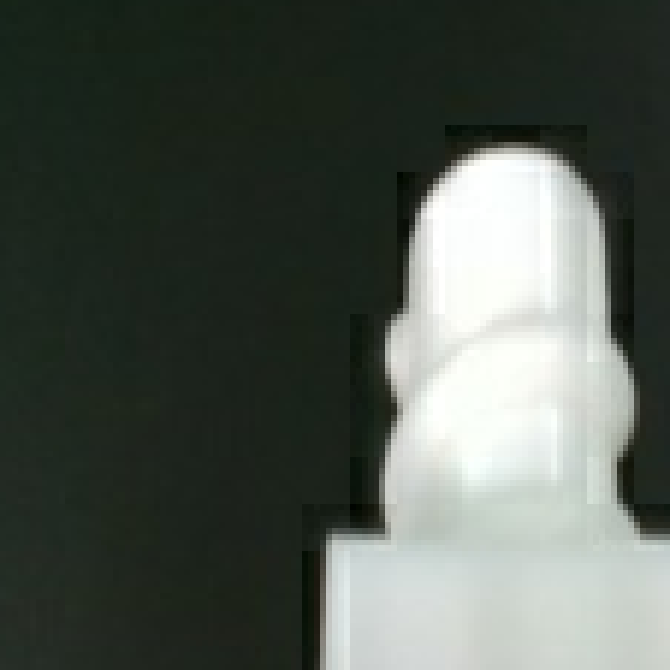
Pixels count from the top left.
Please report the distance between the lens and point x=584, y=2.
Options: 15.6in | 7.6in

7.6in

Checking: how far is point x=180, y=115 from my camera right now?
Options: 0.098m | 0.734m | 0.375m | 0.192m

0.192m

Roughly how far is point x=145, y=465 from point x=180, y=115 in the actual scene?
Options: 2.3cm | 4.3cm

4.3cm

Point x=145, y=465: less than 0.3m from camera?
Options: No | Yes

Yes

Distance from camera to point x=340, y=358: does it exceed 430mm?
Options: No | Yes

No

